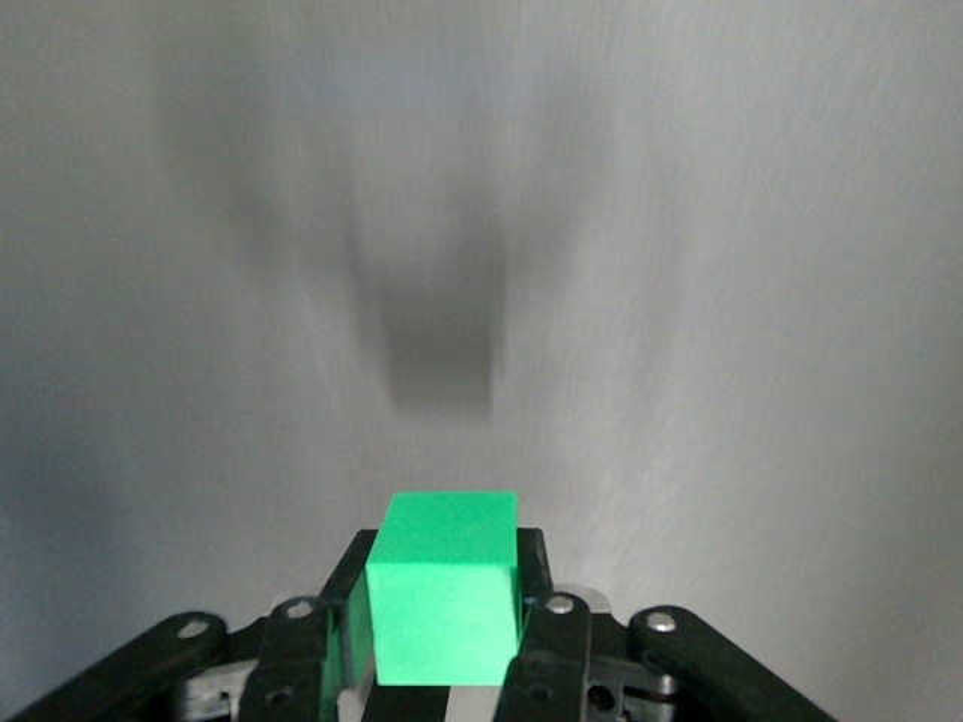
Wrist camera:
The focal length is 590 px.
* **range to the cube:** 5 inches.
